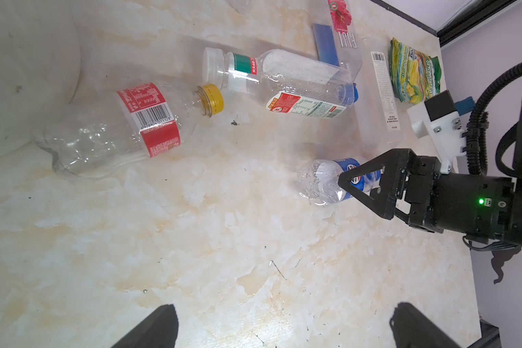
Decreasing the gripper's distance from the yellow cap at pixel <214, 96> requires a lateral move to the left.
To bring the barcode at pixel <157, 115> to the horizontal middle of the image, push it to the right.
